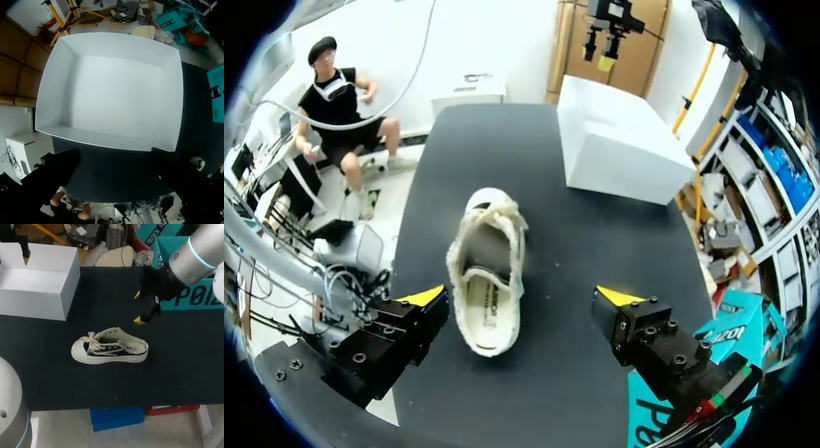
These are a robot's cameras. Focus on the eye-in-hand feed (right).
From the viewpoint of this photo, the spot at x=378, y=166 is 52.8 in away.
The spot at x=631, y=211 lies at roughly 15.6 in from the camera.
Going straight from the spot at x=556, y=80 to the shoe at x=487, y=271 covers 53.2 in.
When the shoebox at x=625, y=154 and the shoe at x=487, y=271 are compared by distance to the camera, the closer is the shoe.
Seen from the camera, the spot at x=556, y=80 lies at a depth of 42.2 in.
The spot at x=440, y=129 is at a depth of 19.7 in.
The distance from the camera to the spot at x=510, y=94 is 50.8 in.
